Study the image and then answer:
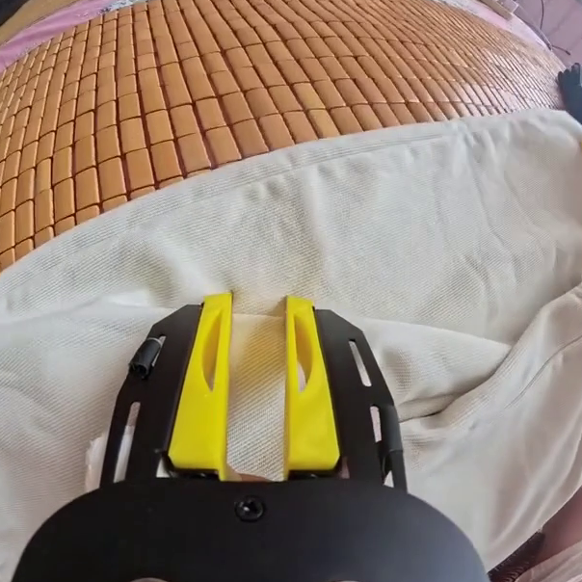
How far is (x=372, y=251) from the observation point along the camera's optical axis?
0.180 meters

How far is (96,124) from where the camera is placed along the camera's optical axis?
0.177m

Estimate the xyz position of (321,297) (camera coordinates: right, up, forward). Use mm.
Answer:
(19, -4, 171)

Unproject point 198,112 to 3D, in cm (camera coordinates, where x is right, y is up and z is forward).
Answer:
(-7.5, 15.2, 19.3)

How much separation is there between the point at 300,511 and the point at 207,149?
22.0 centimetres

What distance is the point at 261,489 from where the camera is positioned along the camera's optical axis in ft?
0.158

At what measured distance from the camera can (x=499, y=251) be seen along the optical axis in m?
0.203

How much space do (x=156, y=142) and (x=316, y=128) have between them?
0.429 feet

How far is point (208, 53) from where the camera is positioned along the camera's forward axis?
0.685 ft

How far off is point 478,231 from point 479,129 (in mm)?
138

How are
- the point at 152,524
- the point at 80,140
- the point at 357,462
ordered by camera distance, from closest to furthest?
the point at 152,524 < the point at 357,462 < the point at 80,140

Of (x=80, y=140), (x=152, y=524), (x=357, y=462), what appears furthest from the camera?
(x=80, y=140)

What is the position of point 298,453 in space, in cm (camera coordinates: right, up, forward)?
(0.3, -4.2, 6.3)

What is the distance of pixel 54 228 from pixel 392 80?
352mm

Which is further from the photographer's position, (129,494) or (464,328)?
(464,328)

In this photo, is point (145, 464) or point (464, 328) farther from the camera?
point (464, 328)

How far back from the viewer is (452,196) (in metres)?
0.207

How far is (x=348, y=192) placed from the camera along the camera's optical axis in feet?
0.603

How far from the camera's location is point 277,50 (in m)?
0.219

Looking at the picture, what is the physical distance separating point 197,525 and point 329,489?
0.093ft

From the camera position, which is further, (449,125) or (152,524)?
(449,125)

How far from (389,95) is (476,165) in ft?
0.359

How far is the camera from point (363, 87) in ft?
0.737
